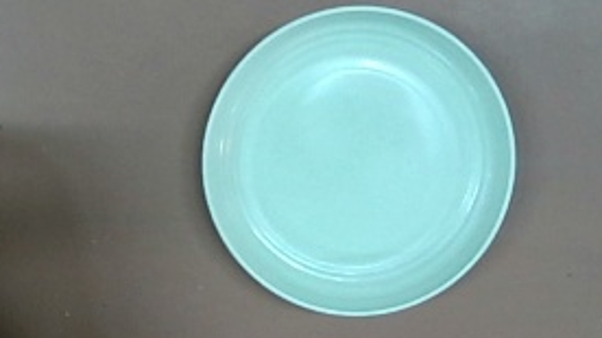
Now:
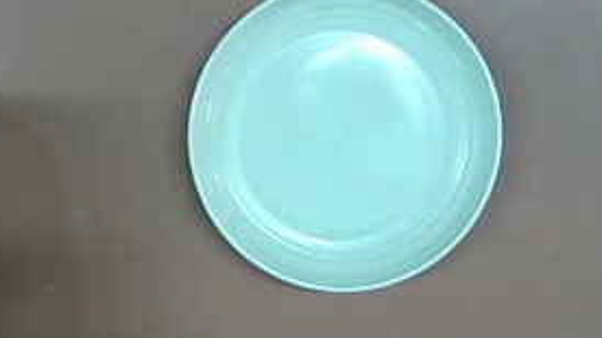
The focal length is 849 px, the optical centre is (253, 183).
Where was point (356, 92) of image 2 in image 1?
[369, 117]
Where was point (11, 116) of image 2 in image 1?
[25, 147]
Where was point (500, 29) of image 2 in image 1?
[512, 51]
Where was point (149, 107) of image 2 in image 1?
[162, 136]
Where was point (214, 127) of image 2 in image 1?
[228, 155]
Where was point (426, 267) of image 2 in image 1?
[440, 289]
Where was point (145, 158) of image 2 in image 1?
[159, 185]
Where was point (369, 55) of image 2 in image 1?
[381, 80]
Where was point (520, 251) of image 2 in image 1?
[533, 271]
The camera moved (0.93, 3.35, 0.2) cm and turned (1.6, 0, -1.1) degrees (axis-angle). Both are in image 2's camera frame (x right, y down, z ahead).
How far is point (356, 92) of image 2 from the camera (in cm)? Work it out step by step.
Match in image 1: (369, 117)
Lens distortion: small
With the camera's turn undone = (369, 117) rotated by (-1.6, 0, 1.1) degrees = (370, 143)
Parallax in y = 143 - 92 = 51 px
Pixels from centre = 143 - 183 = -40 px
Depth = (focal length * move down - pixels from centre * move ahead) / parallax = (849 * 3.35 - (-40) * 0.2) / 51 = (2844.15 - (-8)) / 51 = 2852.15 / 51 = 55.9 cm
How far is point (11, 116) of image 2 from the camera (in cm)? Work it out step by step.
Match in image 1: (25, 147)
Lens distortion: small
With the camera's turn undone = (25, 147) rotated by (-1.6, 0, 1.1) degrees = (26, 166)
Parallax in y = 166 - 116 = 50 px
Pixels from centre = 166 - 183 = -17 px
Depth = (focal length * move down - pixels from centre * move ahead) / parallax = (849 * 3.35 - (-17) * 0.2) / 50 = (2844.15 - (-3.4)) / 50 = 2847.55 / 50 = 57.0 cm
